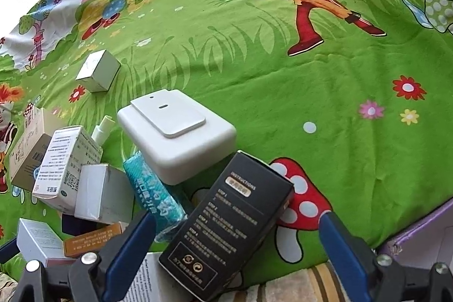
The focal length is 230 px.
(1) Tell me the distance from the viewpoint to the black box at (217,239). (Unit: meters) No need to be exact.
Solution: 0.11 m.
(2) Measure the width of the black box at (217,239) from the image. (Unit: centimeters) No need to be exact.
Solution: 4 cm.
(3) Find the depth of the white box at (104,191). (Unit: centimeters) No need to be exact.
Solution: 14 cm.
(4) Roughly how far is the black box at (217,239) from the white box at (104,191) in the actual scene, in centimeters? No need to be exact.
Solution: 9 cm.
